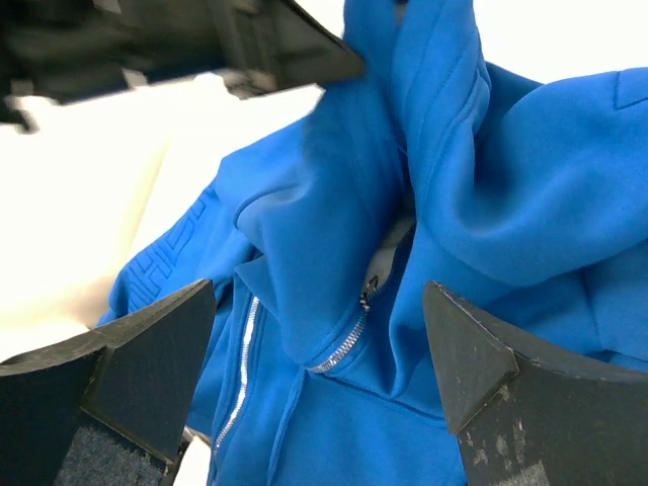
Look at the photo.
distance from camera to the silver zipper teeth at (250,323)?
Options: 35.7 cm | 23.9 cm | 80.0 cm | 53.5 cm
35.7 cm
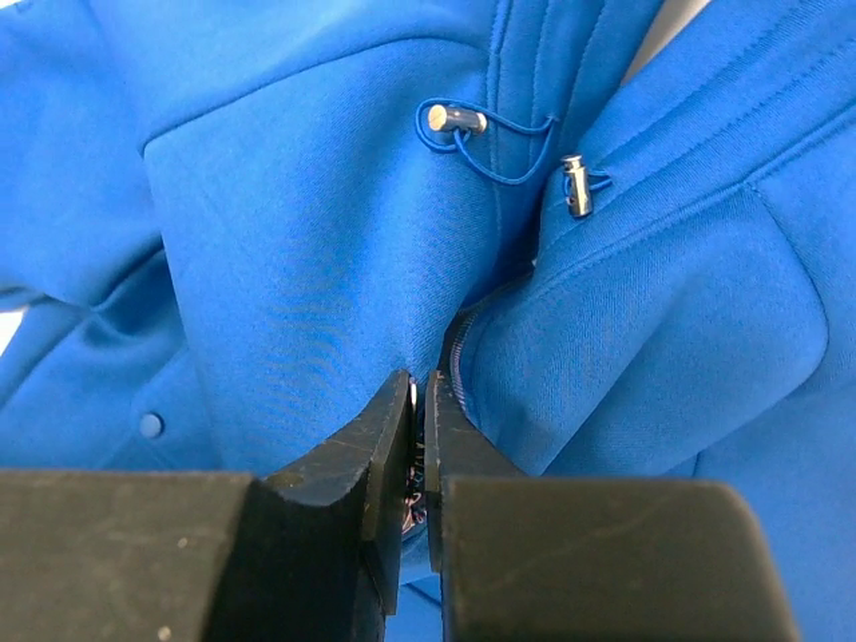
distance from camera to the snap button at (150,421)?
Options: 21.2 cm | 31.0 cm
31.0 cm
